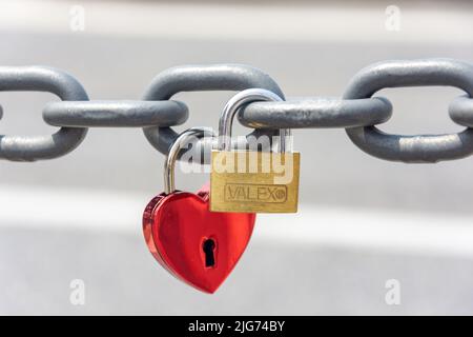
What's the distance to the brass padlock @ (x=252, y=167) from the camera position?
=> I'd say 44.5 cm.
Tell me how far into the scene the padlock shackle @ (x=235, y=108) sits, measured from the camera.
=> 42.8 cm.
Now find how far the brass padlock @ (x=252, y=167) is from point (x=79, y=119).
=> Best guess: 7.6 cm.
Please tell me the depth of point (x=218, y=146) as seen from the camera.
=> Roughly 44.2 cm from the viewpoint.
What's the distance between point (x=268, y=113) and the padlock shackle @ (x=235, y=108)?
=> 1.6 cm or so.
how far between point (x=171, y=226) and point (x=218, y=146)
=> Estimated: 4.3 cm.
Report the depth value at point (x=268, y=113).
=> About 41.8 cm from the camera.
What's the camera's distance to point (x=171, y=226)?
=> Approximately 45.8 cm.
